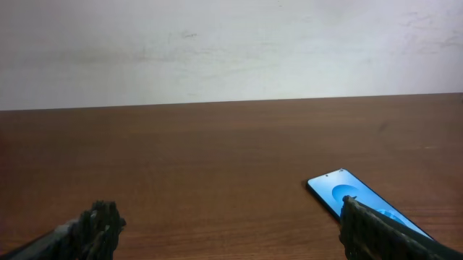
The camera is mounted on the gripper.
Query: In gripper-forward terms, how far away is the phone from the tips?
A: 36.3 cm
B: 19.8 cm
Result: B
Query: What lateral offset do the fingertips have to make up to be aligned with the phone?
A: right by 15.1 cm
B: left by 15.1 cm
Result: A
